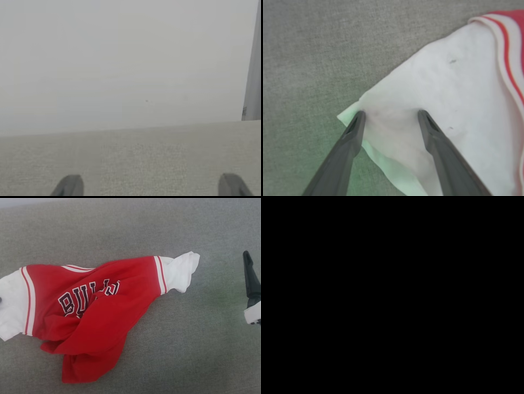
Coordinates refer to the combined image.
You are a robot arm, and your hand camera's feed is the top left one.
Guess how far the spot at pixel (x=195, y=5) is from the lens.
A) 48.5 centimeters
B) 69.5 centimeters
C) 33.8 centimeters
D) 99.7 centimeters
A

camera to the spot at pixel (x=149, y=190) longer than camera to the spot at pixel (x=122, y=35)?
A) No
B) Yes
A

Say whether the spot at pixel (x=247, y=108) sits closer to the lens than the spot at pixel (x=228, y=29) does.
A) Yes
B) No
B

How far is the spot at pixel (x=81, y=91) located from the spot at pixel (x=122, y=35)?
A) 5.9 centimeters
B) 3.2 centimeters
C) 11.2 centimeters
C

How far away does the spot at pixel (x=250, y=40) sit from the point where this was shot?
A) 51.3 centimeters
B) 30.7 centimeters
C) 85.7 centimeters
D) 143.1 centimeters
A

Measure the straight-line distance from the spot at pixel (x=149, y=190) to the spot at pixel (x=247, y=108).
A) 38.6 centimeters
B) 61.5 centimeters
A

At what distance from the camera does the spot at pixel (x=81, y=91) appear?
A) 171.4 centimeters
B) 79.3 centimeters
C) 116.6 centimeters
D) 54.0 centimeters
D

